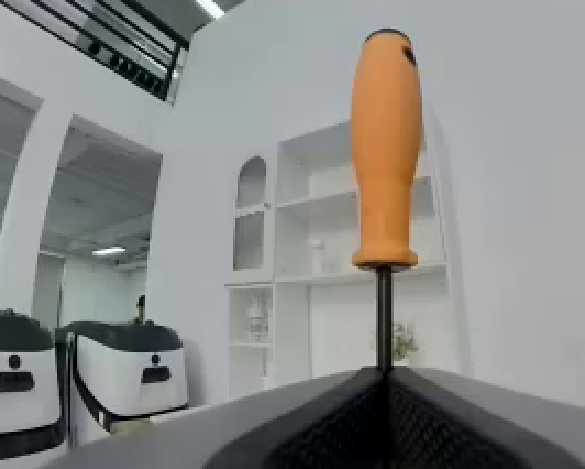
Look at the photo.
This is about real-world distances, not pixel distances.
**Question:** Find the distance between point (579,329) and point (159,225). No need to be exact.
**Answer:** approx. 249 cm

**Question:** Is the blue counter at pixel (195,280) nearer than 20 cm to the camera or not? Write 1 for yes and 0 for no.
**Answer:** not in the image

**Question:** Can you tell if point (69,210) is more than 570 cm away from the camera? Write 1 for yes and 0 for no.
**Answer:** 0

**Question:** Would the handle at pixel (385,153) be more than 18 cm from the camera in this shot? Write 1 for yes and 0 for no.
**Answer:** 0

